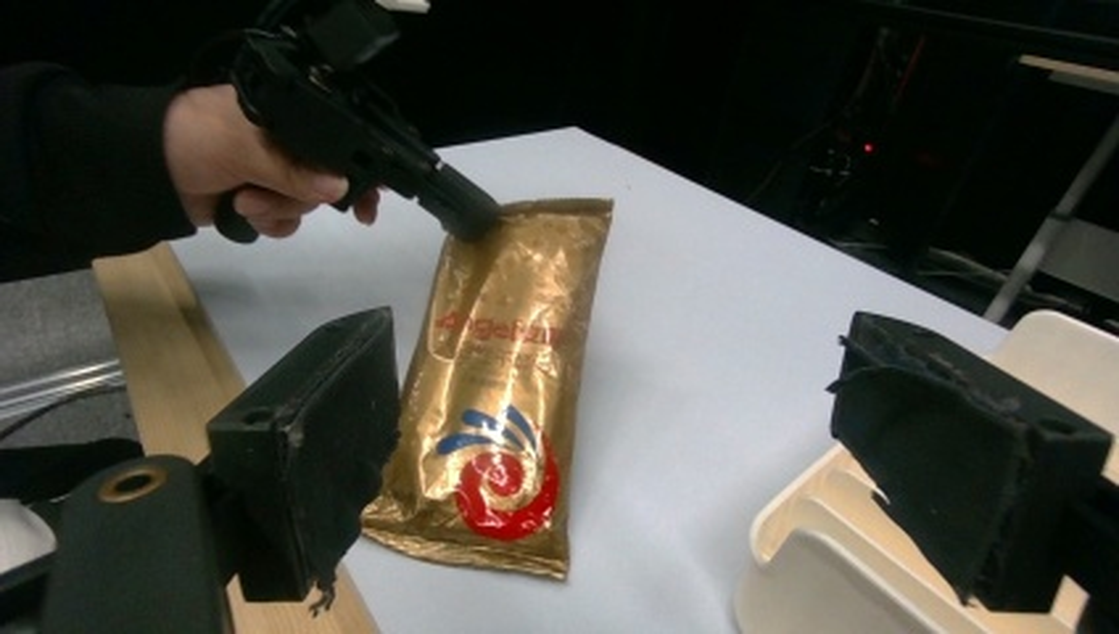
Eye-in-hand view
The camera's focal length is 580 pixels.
The packet is roughly 9 cm across.
Looking through the camera, the white divided tray is about 17 cm away.
Measured in 3D, the distance from the packet located at (468, 508) to the white divided tray located at (845, 577) is 15 cm.
